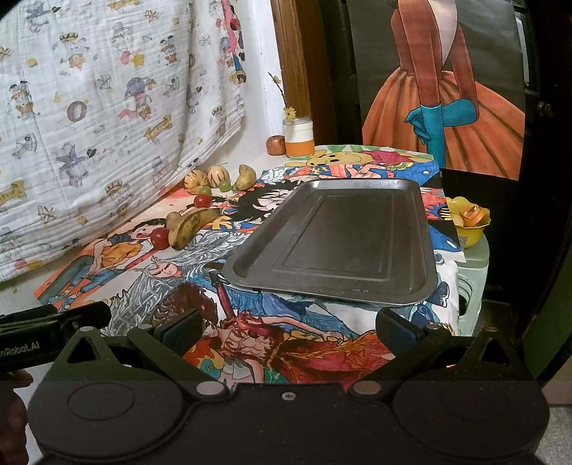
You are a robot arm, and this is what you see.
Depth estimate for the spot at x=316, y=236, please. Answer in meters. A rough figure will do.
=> 0.32 m
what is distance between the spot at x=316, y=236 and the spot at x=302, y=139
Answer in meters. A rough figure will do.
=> 0.42 m
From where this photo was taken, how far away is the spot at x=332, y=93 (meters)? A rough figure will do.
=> 0.80 m
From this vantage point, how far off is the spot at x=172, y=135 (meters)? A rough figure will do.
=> 0.44 m
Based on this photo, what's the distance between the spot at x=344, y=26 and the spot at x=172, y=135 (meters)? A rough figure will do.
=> 0.69 m
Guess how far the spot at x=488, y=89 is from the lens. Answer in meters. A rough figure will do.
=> 0.54 m
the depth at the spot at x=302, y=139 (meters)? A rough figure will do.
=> 0.64 m
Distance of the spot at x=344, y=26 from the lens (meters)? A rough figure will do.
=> 0.65 m
